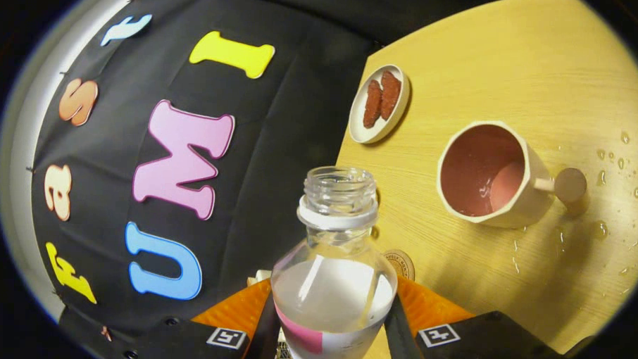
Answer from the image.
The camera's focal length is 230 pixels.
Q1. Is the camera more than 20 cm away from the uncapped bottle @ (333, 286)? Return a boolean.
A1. false

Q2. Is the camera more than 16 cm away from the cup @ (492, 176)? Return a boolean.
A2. true

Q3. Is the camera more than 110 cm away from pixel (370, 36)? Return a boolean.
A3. false

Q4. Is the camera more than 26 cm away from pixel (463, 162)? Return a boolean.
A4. false

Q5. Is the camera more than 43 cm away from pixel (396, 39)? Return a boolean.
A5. true

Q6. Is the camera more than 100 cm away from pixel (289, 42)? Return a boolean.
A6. false

